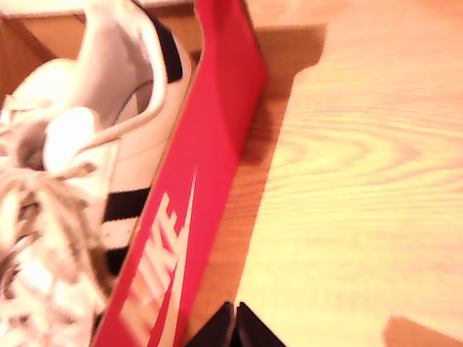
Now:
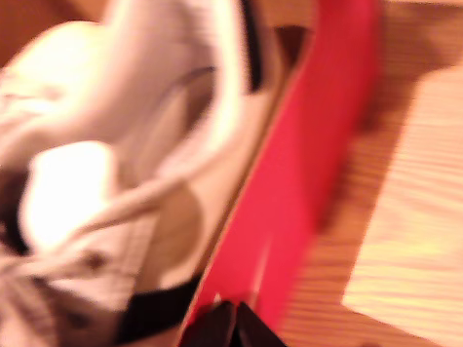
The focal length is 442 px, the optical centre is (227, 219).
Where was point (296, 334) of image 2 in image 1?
[240, 227]
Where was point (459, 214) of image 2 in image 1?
[339, 138]
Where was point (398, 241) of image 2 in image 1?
[302, 160]
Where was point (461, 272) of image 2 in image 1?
[341, 171]
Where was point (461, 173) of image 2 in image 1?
[340, 114]
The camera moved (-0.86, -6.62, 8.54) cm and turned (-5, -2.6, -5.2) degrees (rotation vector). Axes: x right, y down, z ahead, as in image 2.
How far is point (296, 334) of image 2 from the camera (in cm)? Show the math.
In image 1: (240, 227)
Lens distortion: small
Without the rotation = (240, 227) rotated by (5, 2.6, 5.2) degrees = (261, 190)
Parallax in y = 190 − 334 = -144 px
Pixels from centre = 190 − 219 = -29 px
Depth = (focal length × move down − pixels from centre × move ahead) / parallax = (442 × (-6.62) − (-29) × 8.54) / (-144) = (-2926.04 − (-247.66)) / (-144) = -2678.38 / (-144) = 18.6 cm
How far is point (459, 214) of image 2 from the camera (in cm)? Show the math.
In image 1: (339, 138)
Lens distortion: small
Without the rotation = (339, 138) rotated by (5, 2.6, 5.2) degrees = (372, 108)
Parallax in y = 108 − 214 = -106 px
Pixels from centre = 108 − 219 = -111 px
Depth = (focal length × move down − pixels from centre × move ahead) / parallax = (442 × (-6.62) − (-111) × 8.54) / (-106) = (-2926.04 − (-947.94)) / (-106) = -1978.1 / (-106) = 18.7 cm
